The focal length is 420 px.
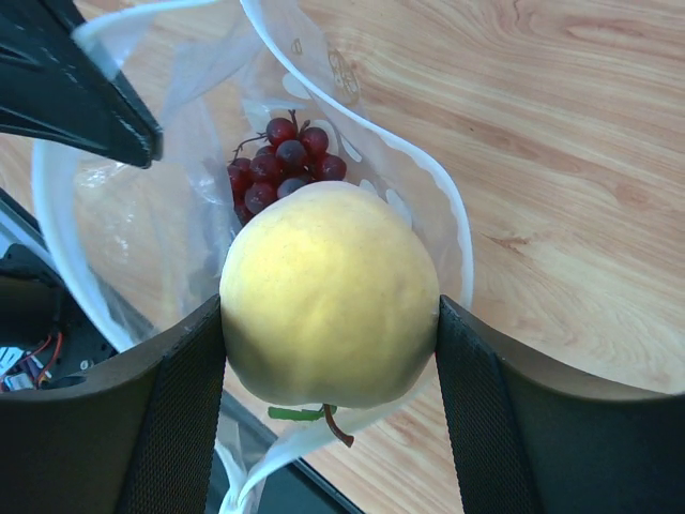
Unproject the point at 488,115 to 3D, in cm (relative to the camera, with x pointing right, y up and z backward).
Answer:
(10.8, 10.0, -29.5)

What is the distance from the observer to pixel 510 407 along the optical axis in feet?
0.28

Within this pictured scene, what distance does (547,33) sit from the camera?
0.956 ft

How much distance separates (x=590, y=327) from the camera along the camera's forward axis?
245 mm

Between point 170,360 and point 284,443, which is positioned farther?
point 284,443

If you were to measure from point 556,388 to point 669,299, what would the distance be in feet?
0.73

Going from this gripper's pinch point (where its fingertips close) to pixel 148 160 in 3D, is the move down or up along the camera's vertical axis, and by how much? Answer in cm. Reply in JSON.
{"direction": "up", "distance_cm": 5.0}

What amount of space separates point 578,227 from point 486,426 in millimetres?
207

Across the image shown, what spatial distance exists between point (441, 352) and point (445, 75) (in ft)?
0.81

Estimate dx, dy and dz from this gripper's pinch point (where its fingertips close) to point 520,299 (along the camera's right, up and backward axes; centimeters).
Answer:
(11.7, -0.8, -11.3)

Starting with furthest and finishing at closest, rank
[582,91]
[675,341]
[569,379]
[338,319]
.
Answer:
[582,91] > [675,341] > [338,319] > [569,379]

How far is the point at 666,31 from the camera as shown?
0.26 m

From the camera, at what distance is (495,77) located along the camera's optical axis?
299mm

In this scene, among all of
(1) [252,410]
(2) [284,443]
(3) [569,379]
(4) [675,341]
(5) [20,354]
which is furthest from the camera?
(5) [20,354]

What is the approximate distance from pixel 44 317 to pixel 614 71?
19.59 inches

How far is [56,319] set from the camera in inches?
15.16

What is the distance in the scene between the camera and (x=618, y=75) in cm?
26.9

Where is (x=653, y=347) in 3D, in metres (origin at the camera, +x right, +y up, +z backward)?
(0.179, -0.052, -0.232)

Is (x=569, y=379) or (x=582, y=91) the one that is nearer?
(x=569, y=379)

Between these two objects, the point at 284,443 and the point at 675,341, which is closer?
the point at 284,443

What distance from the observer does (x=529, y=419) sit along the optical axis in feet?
0.25

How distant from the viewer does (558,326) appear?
25.2 cm

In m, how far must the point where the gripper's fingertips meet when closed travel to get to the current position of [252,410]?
0.20

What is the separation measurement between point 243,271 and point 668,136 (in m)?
0.28

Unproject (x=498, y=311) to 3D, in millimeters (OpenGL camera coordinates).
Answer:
(103, -36, -265)

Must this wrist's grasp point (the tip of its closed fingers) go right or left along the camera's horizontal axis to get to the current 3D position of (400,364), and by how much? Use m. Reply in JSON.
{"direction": "right", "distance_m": 0.019}

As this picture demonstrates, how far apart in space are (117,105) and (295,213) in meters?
0.06
